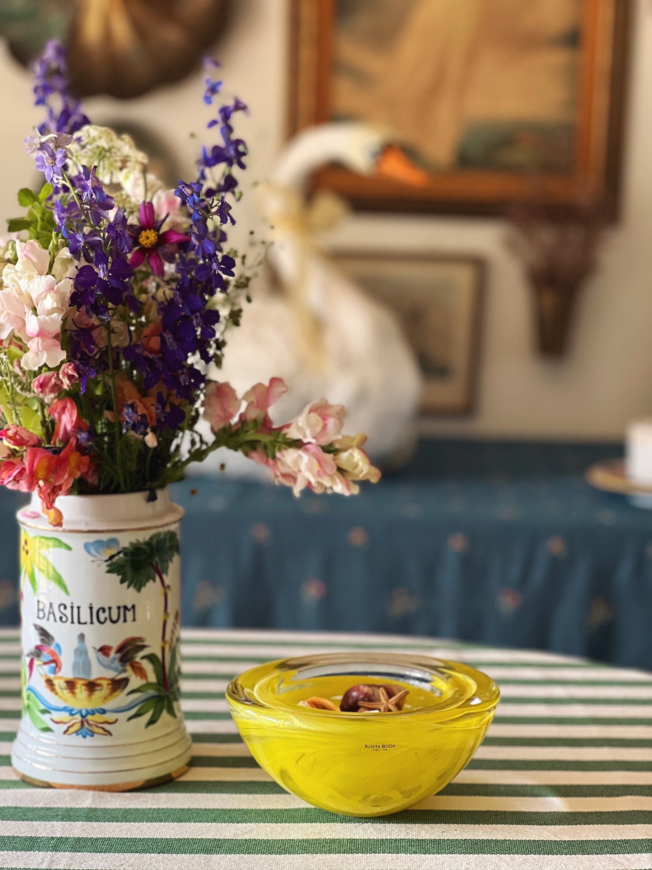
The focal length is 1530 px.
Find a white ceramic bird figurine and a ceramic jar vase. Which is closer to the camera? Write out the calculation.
White ceramic bird figurine: pixel (323, 308), depth ~ 235.6 cm
Ceramic jar vase: pixel (100, 644), depth ~ 104.3 cm
Comparison: 104.3 < 235.6
Answer: ceramic jar vase
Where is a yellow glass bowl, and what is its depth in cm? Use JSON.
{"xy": [362, 738], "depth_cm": 96.7}
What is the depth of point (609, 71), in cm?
269.8
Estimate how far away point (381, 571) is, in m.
1.992
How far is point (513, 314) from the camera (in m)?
2.809
